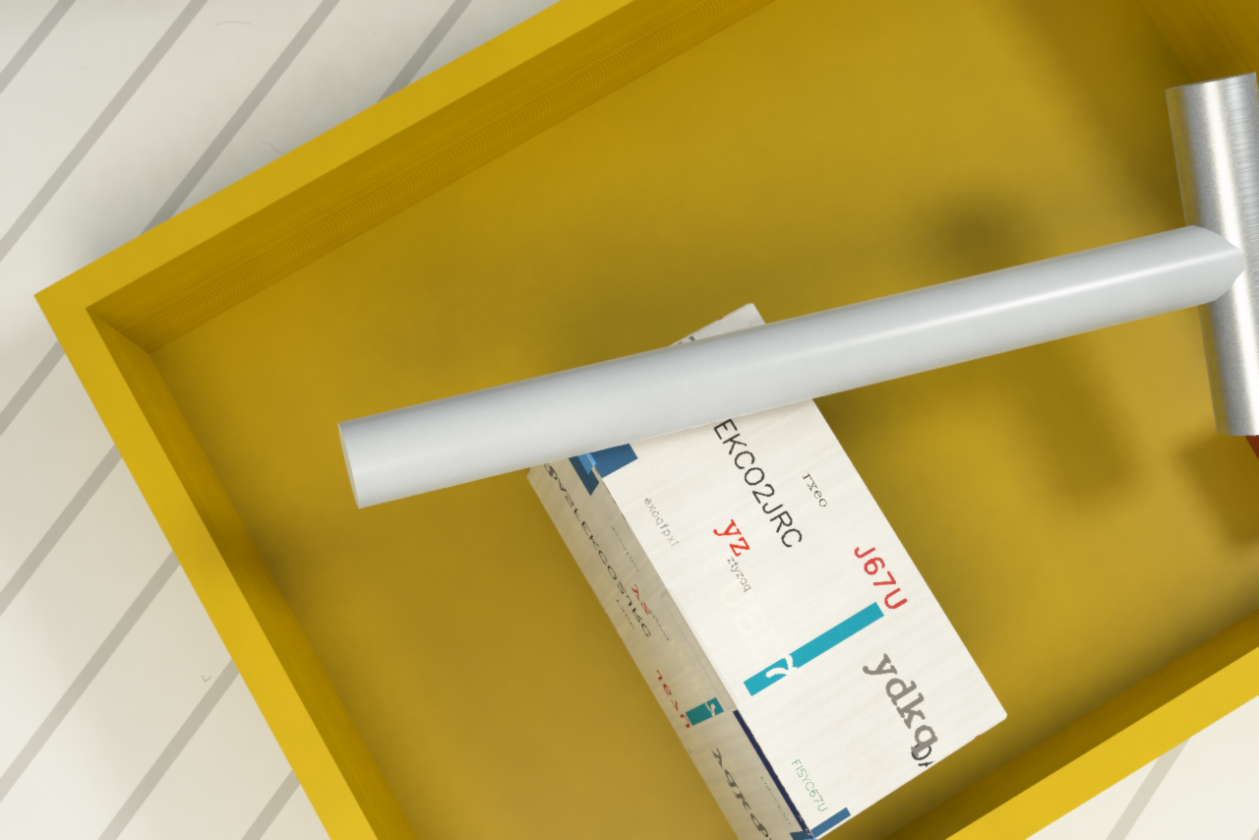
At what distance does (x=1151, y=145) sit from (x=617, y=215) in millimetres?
196

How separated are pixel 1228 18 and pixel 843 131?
0.445 ft

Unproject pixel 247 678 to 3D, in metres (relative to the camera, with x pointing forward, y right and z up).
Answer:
(0.521, -0.116, -0.079)

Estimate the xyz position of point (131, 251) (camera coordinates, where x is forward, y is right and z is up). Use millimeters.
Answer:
(544, -158, 54)

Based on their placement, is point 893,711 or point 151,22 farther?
point 151,22

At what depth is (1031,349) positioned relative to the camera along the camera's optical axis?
610 mm

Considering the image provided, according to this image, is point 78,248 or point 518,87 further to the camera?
point 78,248

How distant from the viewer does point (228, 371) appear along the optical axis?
610 millimetres

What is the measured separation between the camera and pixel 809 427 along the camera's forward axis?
20.27 inches

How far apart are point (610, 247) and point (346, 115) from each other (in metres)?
0.109

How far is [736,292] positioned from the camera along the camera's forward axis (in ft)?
2.015

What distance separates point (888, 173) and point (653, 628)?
0.198 meters

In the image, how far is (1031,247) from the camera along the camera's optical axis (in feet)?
2.022

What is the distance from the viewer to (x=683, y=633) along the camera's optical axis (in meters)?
0.503

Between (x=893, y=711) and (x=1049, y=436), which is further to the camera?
(x=1049, y=436)

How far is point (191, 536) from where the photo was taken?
0.529 m

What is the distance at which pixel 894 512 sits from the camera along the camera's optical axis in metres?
0.601
